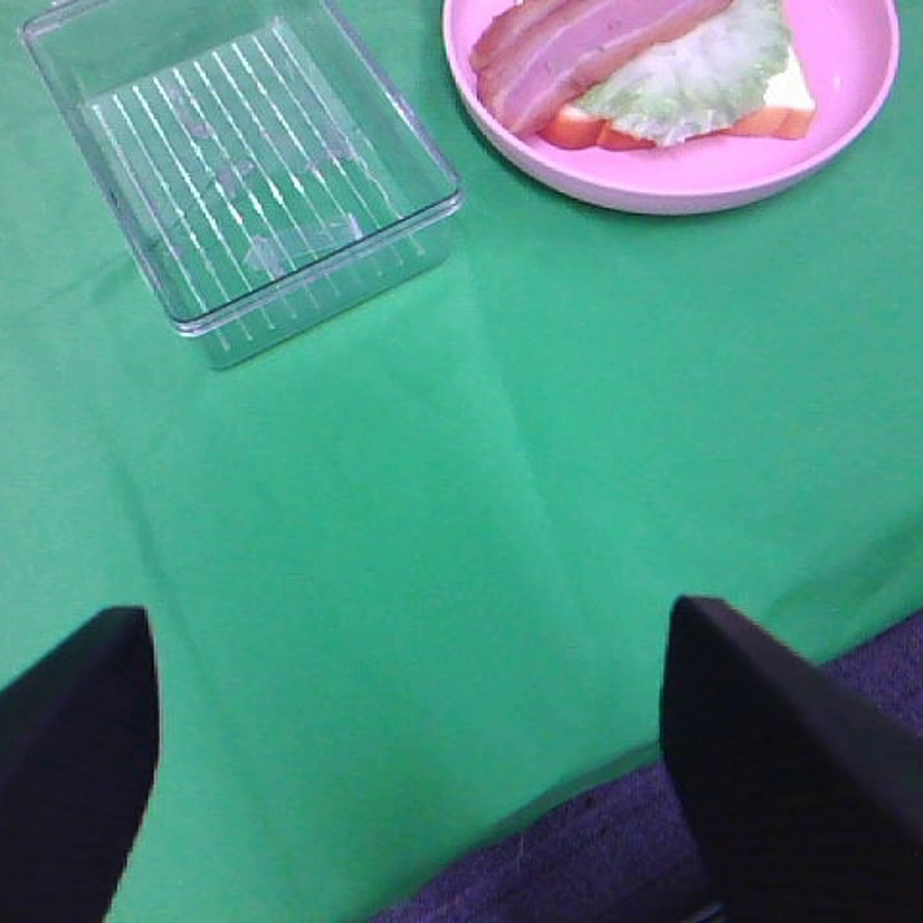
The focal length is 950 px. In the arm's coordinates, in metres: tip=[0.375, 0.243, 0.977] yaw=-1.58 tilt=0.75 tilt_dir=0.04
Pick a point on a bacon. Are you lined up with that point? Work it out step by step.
Bacon: at (573, 47)
Going straight down, the gripper lands at: (418, 756)
Gap right in the picture ≈ 0.072 m
Gap up in the picture ≈ 0.309 m
Picture right, in the arm's axes = (cos(yaw), sin(yaw)) = (cos(-1.58), sin(-1.58)) = (-0.009, -1.000)
Picture up, in the arm's axes = (-sin(yaw), cos(yaw)) = (1.000, -0.009)
Move = gap right × picture right + gap up × picture up = 0.072 × (-0.009, -1.000) + 0.309 × (1.000, -0.009) = (0.308, -0.075) m
Target = tip + move = (0.375, 0.243) + (0.308, -0.075) = (0.683, 0.168) m
Length of the move = √(0.308² + (-0.075)²) = 0.317 m
Lined up (within 0.02 m)? 0.317 ≥ 0.02, so no
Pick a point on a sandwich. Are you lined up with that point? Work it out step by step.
Sandwich: at (616, 75)
Going straight down, the gripper lands at: (418, 756)
Gap right in the picture ≈ 0.091 m
Gap up in the picture ≈ 0.294 m
Picture right, in the arm's axes = (cos(yaw), sin(yaw)) = (cos(-1.58), sin(-1.58)) = (-0.009, -1.000)
Picture up, in the arm's axes = (-sin(yaw), cos(yaw)) = (1.000, -0.009)
Move = gap right × picture right + gap up × picture up = 0.091 × (-0.009, -1.000) + 0.294 × (1.000, -0.009) = (0.293, -0.094) m
Target = tip + move = (0.375, 0.243) + (0.293, -0.094) = (0.668, 0.149) m
Length of the move = √(0.293² + (-0.094)²) = 0.308 m
Lined up (within 0.02 m)? 0.308 ≥ 0.02, so no
